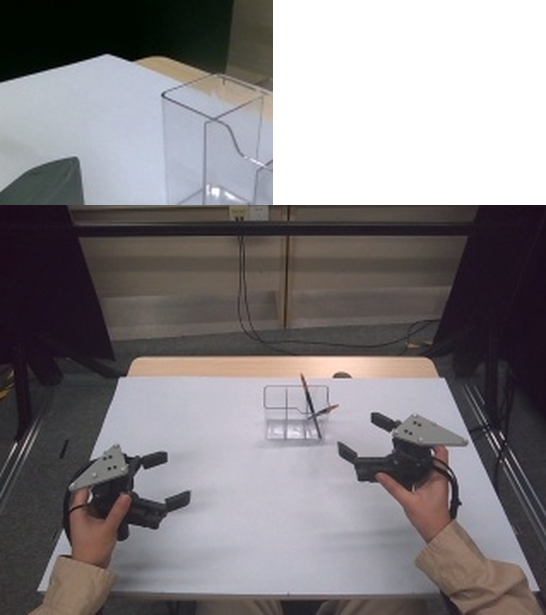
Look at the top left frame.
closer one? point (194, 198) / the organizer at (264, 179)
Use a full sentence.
When point (194, 198) and the organizer at (264, 179) are compared by distance to the camera, the closer is the organizer at (264, 179).

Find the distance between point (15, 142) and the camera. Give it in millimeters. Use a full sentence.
The camera is separated from point (15, 142) by 424mm.

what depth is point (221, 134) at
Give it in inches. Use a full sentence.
From the lens, point (221, 134) is about 9.1in away.

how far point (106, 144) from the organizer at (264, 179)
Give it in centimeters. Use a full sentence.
Going straight from point (106, 144) to the organizer at (264, 179) covers 22.2cm.

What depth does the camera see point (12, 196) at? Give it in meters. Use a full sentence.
The depth of point (12, 196) is 0.070m.

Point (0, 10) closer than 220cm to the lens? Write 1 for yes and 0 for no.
1

